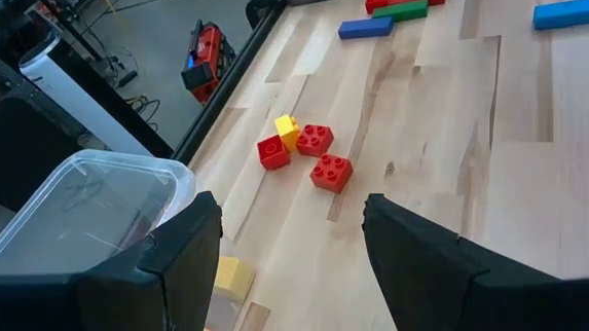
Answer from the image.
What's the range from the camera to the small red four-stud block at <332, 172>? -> Roughly 33.9 centimeters from the viewpoint.
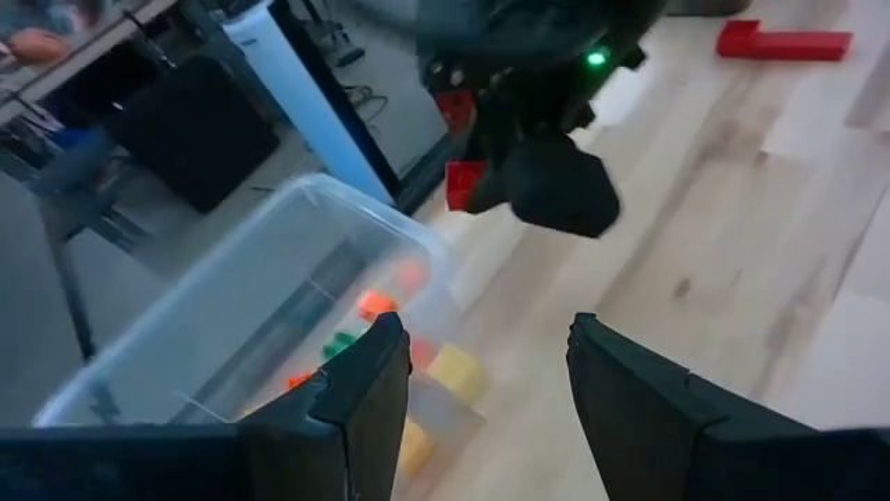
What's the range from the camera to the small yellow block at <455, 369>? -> Roughly 33.8 centimeters from the viewpoint.
